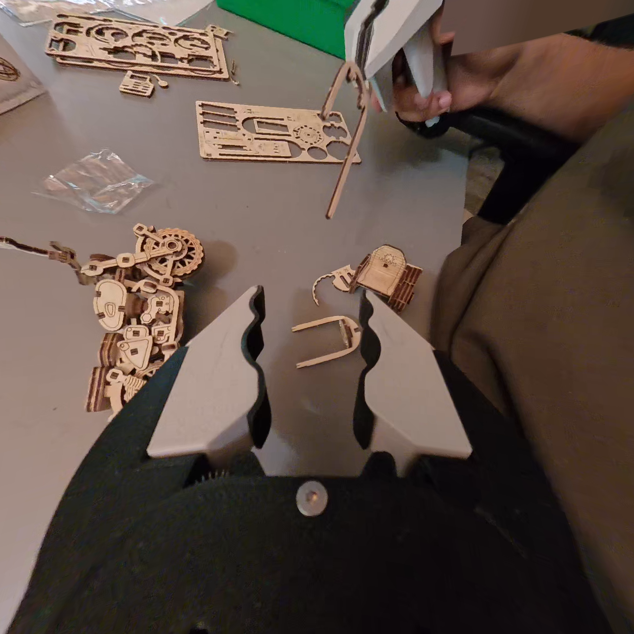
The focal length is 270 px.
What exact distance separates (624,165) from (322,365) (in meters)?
0.228

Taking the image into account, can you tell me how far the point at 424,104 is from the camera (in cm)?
21.6

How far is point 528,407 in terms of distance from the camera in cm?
14.3

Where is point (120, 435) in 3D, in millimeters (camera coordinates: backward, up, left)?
(-65, -29, 48)

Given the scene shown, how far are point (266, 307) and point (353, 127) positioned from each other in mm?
266

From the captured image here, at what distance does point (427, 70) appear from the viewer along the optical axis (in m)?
0.181

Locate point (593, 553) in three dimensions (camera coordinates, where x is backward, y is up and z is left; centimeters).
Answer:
(-11.3, -10.1, -11.8)

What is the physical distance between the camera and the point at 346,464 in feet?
0.545

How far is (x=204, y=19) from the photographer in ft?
1.184

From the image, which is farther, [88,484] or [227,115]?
[227,115]

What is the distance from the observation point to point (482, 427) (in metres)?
0.067

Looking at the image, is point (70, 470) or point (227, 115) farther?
point (227, 115)

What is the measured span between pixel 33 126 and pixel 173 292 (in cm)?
23.3

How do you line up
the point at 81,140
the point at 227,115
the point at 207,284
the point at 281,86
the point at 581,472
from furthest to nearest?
the point at 281,86, the point at 227,115, the point at 81,140, the point at 207,284, the point at 581,472

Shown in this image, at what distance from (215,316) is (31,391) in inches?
4.18

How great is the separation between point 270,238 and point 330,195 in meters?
0.084

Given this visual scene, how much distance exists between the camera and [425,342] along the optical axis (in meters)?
0.096

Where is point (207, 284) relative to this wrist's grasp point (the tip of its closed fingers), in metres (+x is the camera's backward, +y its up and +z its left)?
(-0.047, 0.010, 0.082)

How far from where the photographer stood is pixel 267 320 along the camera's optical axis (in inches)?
7.75

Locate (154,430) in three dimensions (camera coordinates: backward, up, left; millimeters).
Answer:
(-66, -28, 40)

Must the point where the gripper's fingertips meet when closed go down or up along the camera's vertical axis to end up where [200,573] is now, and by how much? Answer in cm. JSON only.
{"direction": "down", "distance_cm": 5.4}

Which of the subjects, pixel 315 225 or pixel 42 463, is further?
pixel 315 225

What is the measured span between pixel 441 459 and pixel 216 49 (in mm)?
478

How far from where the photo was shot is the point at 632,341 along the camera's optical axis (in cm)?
12.6

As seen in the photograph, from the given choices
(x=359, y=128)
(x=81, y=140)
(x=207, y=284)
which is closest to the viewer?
(x=359, y=128)

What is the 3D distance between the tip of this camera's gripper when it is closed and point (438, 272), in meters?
0.153

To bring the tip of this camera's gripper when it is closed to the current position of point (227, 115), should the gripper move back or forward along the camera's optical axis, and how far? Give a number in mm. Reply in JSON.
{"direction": "forward", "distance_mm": 131}
